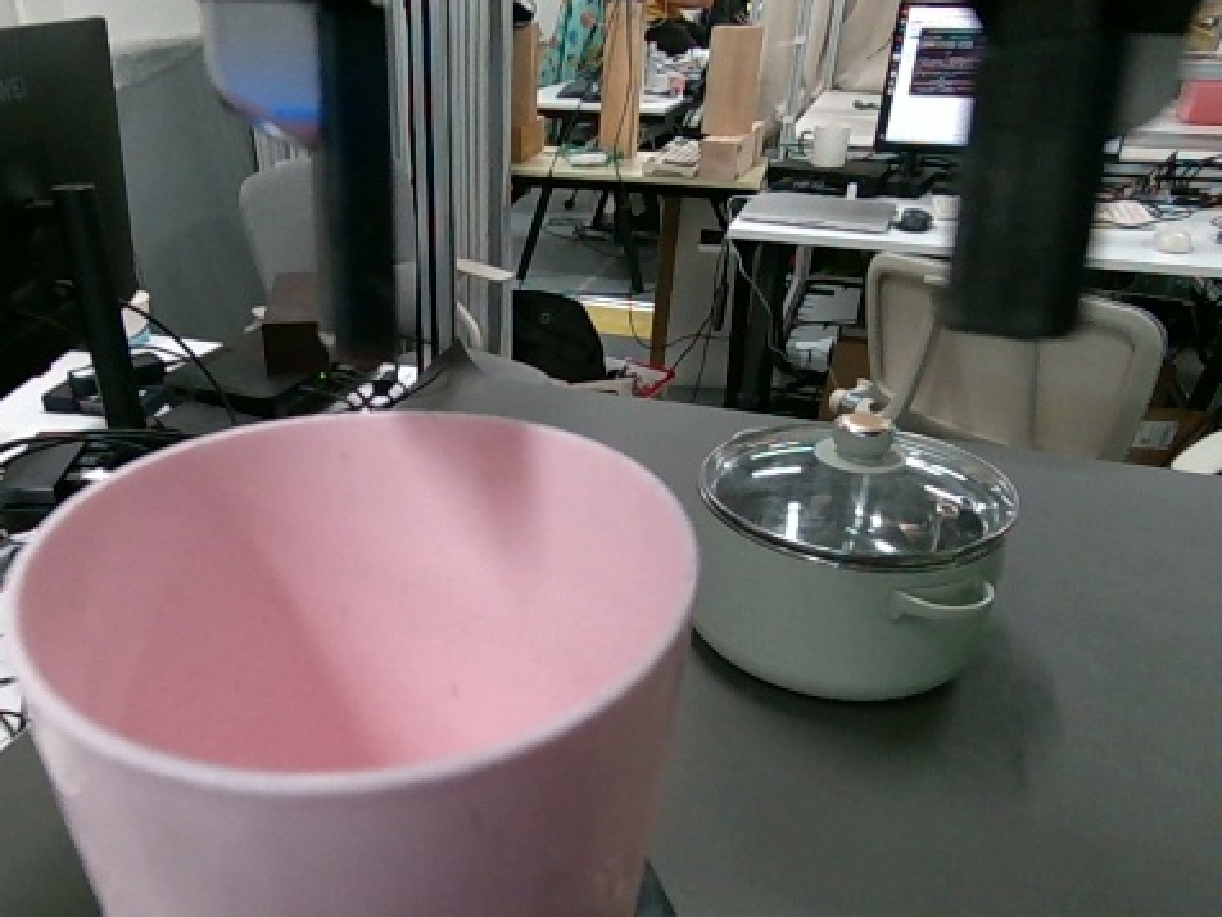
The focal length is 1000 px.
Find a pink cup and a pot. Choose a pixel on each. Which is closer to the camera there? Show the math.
Pink cup: pixel (347, 666), depth: about 14.7 cm
Pot: pixel (856, 535), depth: about 71.2 cm
Comparison: 14.7 < 71.2
Closer: pink cup
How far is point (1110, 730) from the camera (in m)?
0.748
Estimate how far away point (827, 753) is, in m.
0.727
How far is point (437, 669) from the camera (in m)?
0.147
